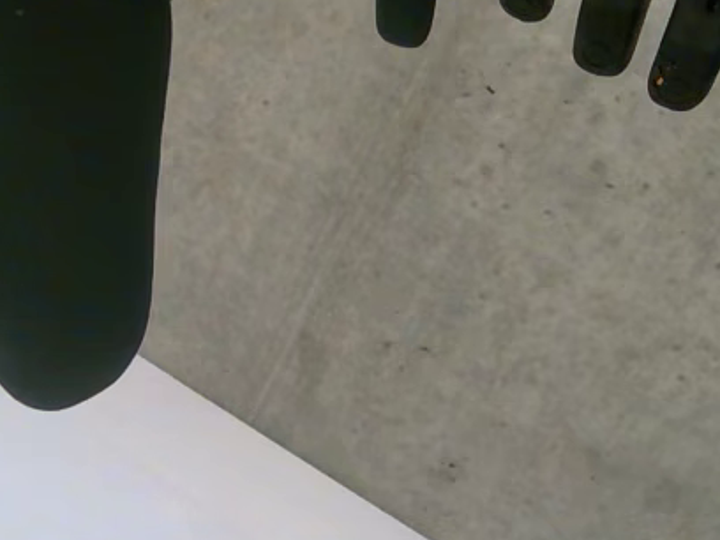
<question>What's the length of the vector from the spot at pixel column 521, row 191 to the spot at pixel column 715, row 438?
1. 43.4 centimeters
2. 12.5 centimeters
3. 28.6 centimeters
4. 18.9 centimeters</question>
<answer>3</answer>
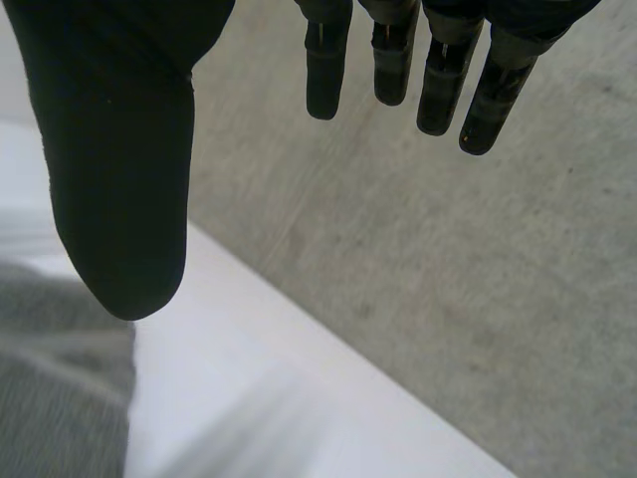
<question>What's the length of the vector from the spot at pixel column 159, row 447 to the spot at pixel column 165, row 444?</question>
<answer>0.7 centimeters</answer>
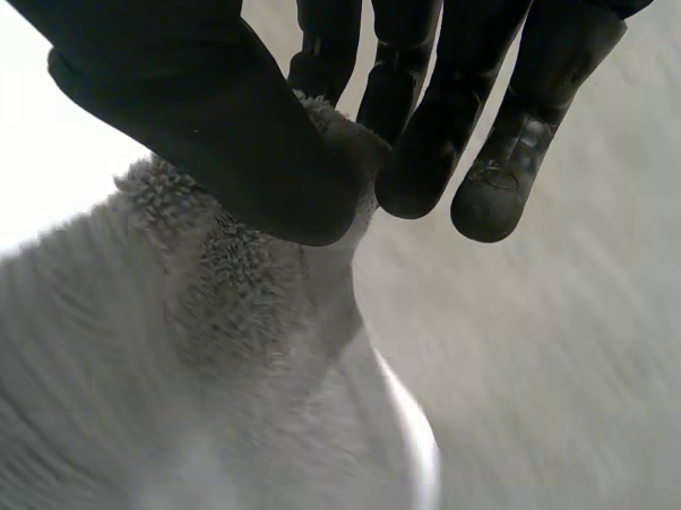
<question>What's the length of the vector from the spot at pixel column 475, row 431 to the spot at pixel column 586, row 85?
1. 134.9 centimeters
2. 226.6 centimeters
3. 47.8 centimeters
4. 80.3 centimeters</question>
<answer>3</answer>
